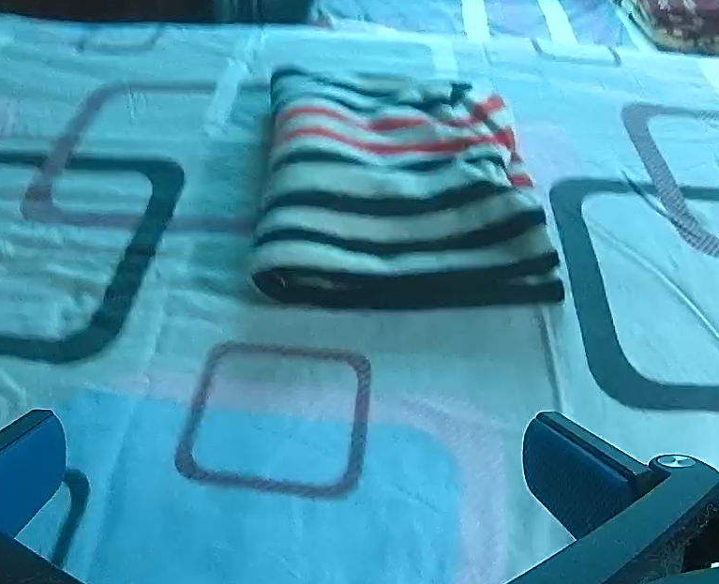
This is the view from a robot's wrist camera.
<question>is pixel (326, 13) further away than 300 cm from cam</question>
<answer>No.</answer>
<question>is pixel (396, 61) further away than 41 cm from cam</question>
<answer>Yes.</answer>
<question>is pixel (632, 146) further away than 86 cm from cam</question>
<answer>No.</answer>
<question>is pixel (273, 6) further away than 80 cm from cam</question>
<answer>Yes.</answer>
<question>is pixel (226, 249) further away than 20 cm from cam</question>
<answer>Yes.</answer>
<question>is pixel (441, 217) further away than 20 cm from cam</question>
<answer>Yes.</answer>
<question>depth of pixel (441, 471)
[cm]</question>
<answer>38.7 cm.</answer>
